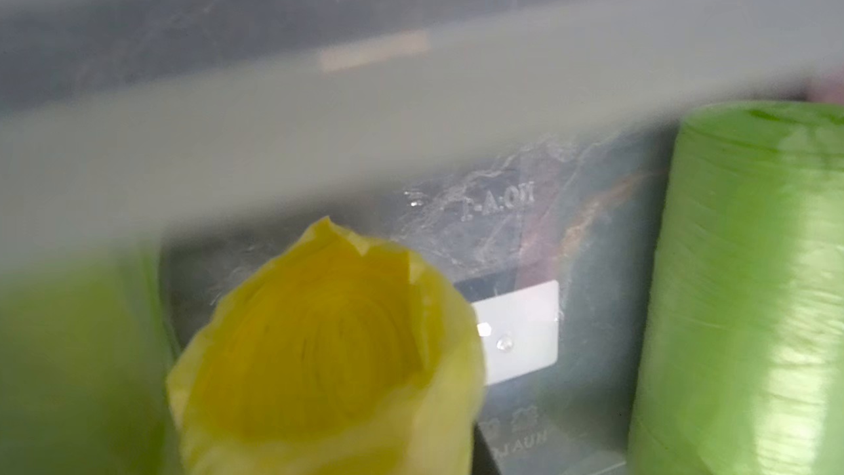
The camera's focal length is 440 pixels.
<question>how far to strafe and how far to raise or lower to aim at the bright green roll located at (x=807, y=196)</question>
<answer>Right 100 mm, up 39 mm.</answer>
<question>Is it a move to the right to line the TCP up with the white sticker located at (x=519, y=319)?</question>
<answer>Yes.</answer>
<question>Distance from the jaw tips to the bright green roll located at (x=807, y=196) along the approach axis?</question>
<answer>25 mm.</answer>
